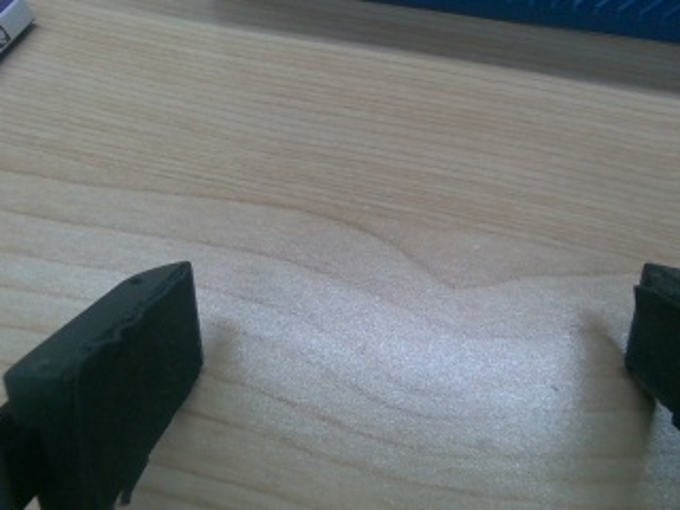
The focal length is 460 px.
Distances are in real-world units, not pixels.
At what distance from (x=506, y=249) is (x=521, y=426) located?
0.039 m

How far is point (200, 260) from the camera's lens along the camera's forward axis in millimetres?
110

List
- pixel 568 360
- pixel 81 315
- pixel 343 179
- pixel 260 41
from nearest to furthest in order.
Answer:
pixel 81 315 < pixel 568 360 < pixel 343 179 < pixel 260 41

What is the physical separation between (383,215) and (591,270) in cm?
5.0

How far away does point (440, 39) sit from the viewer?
14.0cm

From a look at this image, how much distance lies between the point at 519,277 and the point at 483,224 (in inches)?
0.61

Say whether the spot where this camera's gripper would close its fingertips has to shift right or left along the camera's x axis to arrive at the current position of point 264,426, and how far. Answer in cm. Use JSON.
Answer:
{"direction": "left", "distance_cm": 3.2}

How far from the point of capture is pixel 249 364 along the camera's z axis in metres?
0.098

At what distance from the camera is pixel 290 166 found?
4.76 inches

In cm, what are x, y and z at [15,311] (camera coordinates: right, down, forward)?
(-7.2, 1.3, 10.7)

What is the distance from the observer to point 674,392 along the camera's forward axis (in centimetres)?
7.1

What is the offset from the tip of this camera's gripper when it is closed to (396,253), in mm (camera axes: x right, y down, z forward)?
(-4, -7, -4)

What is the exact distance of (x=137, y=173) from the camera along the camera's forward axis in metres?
0.123

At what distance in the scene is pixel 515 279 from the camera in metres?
0.102

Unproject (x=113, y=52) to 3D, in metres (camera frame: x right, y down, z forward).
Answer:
(-0.069, -0.062, 0.145)

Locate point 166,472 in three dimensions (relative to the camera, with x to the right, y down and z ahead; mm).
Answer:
(-32, 41, 89)

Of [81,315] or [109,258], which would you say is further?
[109,258]

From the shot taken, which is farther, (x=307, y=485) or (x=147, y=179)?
(x=147, y=179)

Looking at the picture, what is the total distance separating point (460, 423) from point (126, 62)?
13.7cm

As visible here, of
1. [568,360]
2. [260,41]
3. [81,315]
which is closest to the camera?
[81,315]

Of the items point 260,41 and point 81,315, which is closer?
point 81,315

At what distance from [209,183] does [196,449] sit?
2.48 inches

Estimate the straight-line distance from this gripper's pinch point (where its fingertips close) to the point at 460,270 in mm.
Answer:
13

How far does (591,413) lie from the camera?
8.8cm

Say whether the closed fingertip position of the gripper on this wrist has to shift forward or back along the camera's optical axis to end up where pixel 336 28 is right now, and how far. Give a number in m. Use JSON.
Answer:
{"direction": "forward", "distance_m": 0.033}

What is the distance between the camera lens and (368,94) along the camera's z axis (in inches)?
5.15

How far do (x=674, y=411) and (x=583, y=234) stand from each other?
4.6cm
